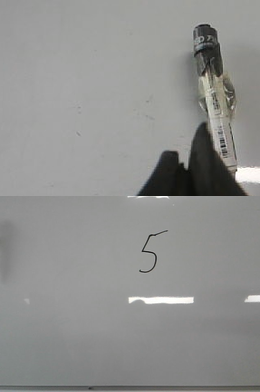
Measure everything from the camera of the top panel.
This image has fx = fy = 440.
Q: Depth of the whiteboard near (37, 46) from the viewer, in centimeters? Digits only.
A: 38.8
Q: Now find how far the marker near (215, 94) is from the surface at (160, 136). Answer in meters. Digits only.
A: 0.057
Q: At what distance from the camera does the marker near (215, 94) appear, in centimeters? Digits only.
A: 33.2
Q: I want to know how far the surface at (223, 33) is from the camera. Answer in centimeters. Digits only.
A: 36.8
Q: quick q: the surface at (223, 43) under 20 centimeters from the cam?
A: No
